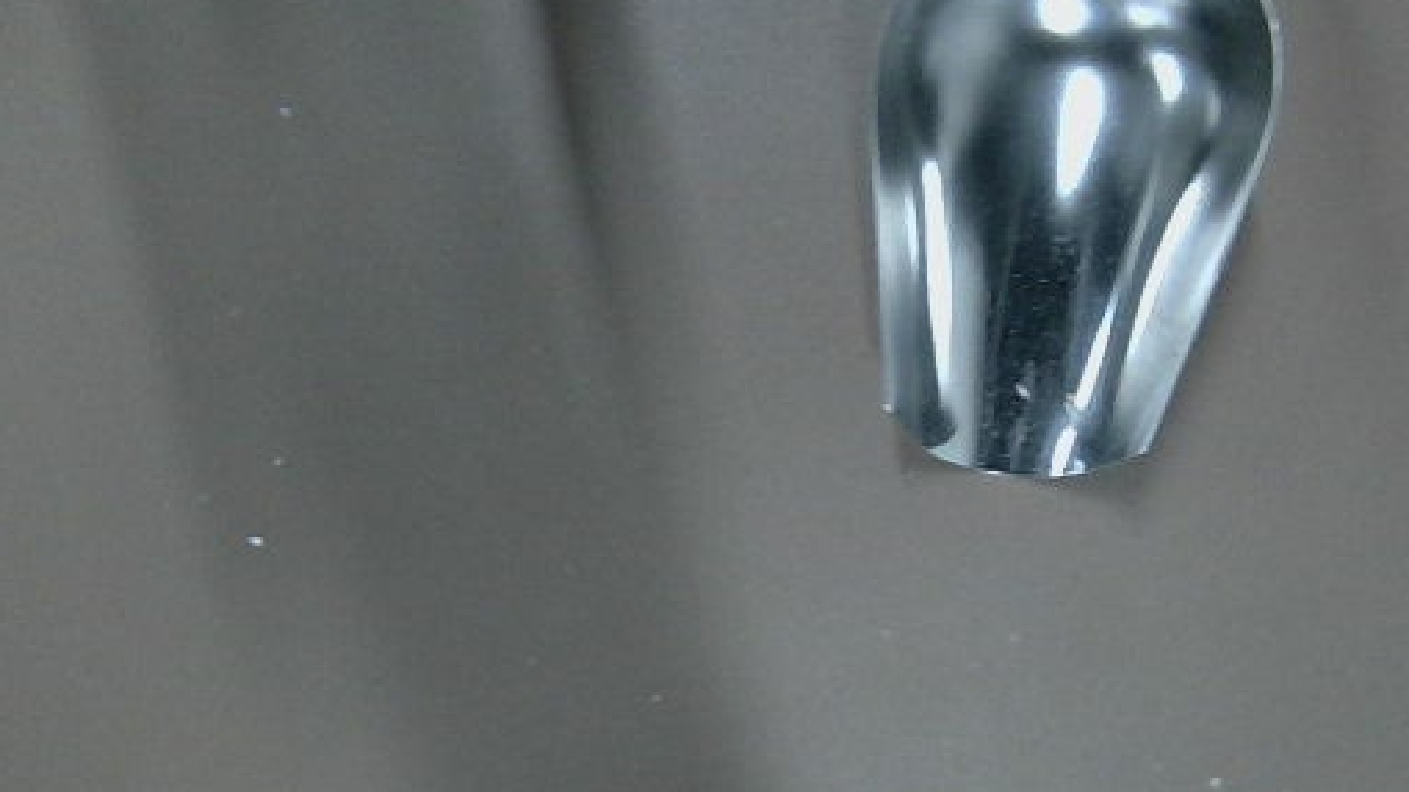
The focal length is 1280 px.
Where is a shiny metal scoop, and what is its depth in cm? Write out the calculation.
Location: (1083, 48)
Edge pixels: (880, 105), (1239, 225)
Apparent span = sqrt((1239 - 880)^2 + (225 - 105)^2) = 379 px
Real span: about 9.4 cm
Depth = focal length * real span / apparent span = 1280 * 9.4 / 379 = 31.7 cm
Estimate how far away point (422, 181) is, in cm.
34.8
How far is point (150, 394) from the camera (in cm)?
35.4
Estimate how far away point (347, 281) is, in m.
0.350
